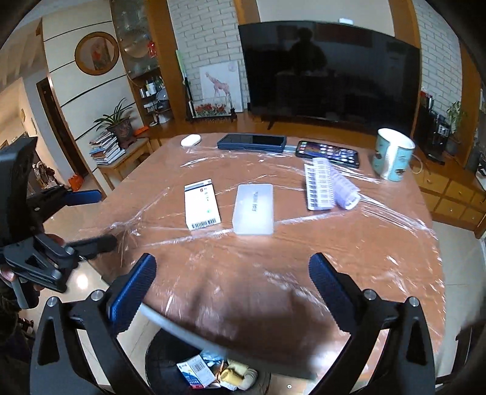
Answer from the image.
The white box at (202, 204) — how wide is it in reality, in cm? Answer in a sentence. From the image, the width of the white box at (202, 204) is estimated at 5.2 cm.
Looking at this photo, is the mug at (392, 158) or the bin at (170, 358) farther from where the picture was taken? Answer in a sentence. In this photo, of the mug at (392, 158) and the bin at (170, 358), the more distant one is the bin.
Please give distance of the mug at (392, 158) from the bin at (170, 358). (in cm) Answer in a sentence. A string stretched from the mug at (392, 158) to the bin at (170, 358) would measure 60.8 cm.
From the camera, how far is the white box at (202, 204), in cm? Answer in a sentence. Relative to the camera, the white box at (202, 204) sits at a depth of 28.7 cm.
